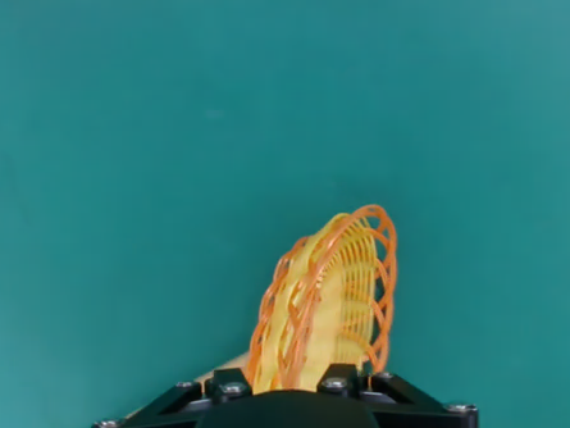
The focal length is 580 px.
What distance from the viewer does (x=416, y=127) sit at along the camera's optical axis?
421 mm

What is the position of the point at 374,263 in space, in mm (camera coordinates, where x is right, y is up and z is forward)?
(65, -36, 420)

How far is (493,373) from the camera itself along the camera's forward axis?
0.436 meters

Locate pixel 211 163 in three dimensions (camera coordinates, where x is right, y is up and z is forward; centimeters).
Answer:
(-5.3, 3.6, 41.8)

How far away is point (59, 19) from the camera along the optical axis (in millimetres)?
406

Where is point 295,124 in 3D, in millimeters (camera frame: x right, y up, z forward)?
(7, 64, 418)

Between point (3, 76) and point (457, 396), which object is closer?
point (3, 76)

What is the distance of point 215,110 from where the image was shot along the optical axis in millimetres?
415

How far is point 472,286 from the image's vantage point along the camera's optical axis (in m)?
0.431

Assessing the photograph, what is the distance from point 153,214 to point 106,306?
0.249 feet

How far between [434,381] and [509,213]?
0.137m

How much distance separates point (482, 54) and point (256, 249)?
0.215 metres

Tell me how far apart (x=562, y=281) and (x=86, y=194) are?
0.357 m

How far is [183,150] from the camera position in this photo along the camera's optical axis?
0.417 m

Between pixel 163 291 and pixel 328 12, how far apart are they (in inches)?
9.17

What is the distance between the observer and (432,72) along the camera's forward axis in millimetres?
418

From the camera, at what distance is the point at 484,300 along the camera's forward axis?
1.416 ft

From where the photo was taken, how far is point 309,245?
1.126 ft

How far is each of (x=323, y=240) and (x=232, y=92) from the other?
14.1cm
